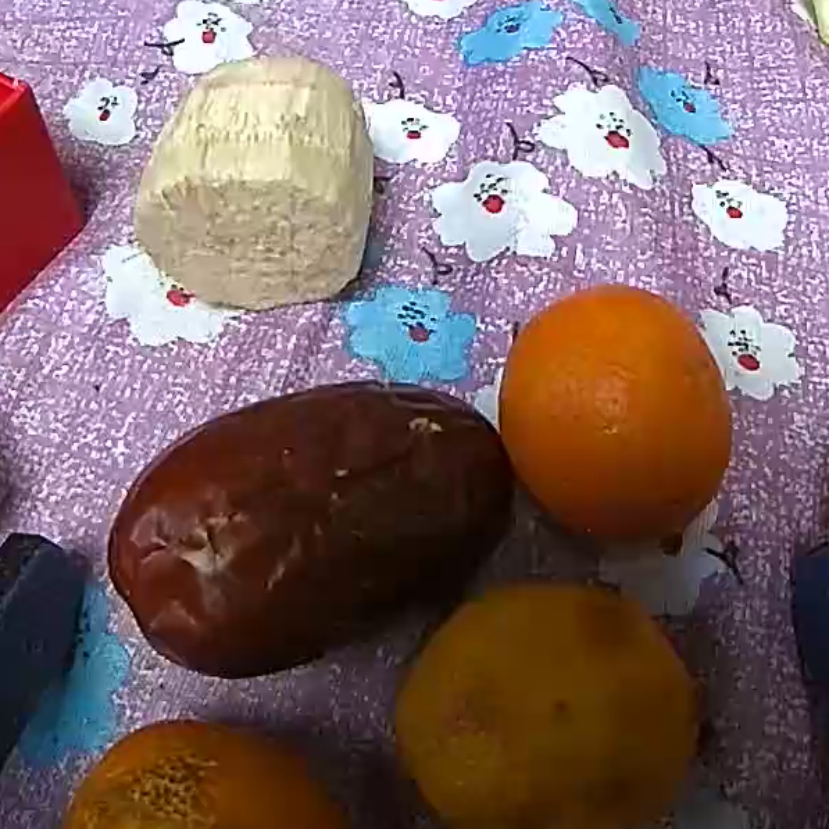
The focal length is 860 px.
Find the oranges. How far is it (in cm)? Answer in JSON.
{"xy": [615, 411], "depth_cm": 9.8}
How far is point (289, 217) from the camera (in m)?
0.122
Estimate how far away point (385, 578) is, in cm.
9.4
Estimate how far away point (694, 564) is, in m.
0.112
